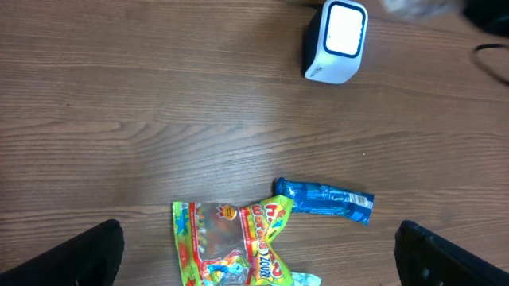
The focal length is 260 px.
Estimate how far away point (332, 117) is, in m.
0.492
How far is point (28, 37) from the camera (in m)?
0.373
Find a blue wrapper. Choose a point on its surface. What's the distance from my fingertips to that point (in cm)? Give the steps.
Where the fingertips would meet: pixel (252, 235), depth: about 9.5 cm
Blue wrapper: pixel (320, 199), depth: about 41.9 cm
Ahead = object depth - fingertip depth = 41.9 - 9.5 = 32.4 cm
Right of the fingertips: about 10.7 cm
Down from the fingertips: about 5.6 cm
Distance = sqrt(ahead^2 + right^2 + down^2) = sqrt(32.4^2 + 10.7^2 + 5.6^2) = 34.6 cm
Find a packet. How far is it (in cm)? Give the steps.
Location: (225, 233)
Edges: (176, 241), (272, 240)
Apparent size = sqrt((272 - 176)^2 + (241 - 240)^2) = 96 px
True size: about 14.2 cm
Distance = focal length * true size / apparent size = 260 * 14.2 / 96 = 38.5 cm
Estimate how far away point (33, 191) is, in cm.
34.2
